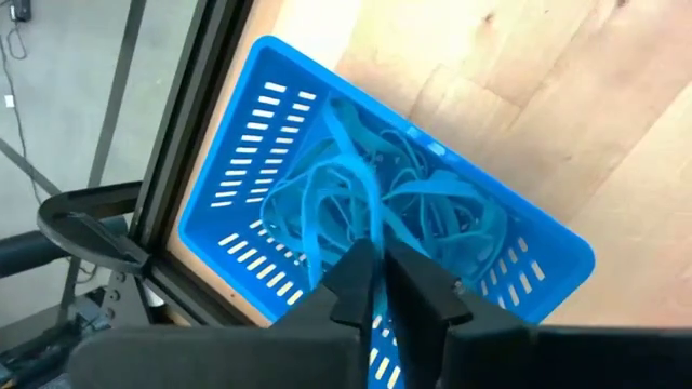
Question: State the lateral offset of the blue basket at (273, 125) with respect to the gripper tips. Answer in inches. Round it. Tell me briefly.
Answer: 2 in left.

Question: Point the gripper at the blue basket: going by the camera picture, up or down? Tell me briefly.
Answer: Go up to aim at the blue basket.

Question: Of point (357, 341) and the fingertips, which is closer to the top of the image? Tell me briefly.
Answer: The fingertips are nearer the top of the image than point (357, 341).

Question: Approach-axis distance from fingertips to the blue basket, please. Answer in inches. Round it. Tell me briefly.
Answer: The blue basket is 3 in ahead.

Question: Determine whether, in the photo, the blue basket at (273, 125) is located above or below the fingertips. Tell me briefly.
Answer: The blue basket at (273, 125) appears above the fingertips in the photo.

